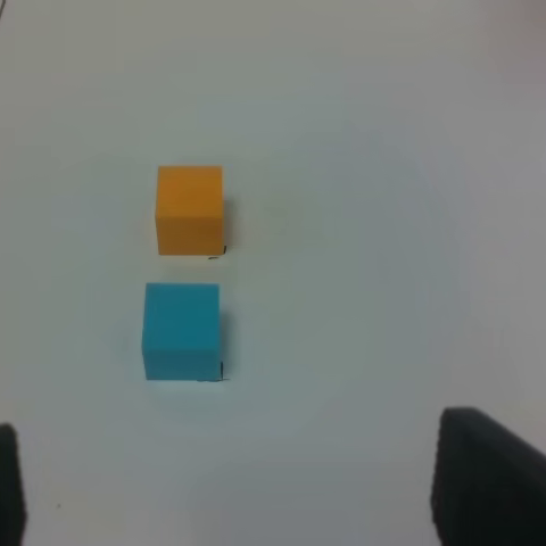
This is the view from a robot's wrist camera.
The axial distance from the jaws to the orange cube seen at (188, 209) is 29.7 centimetres.
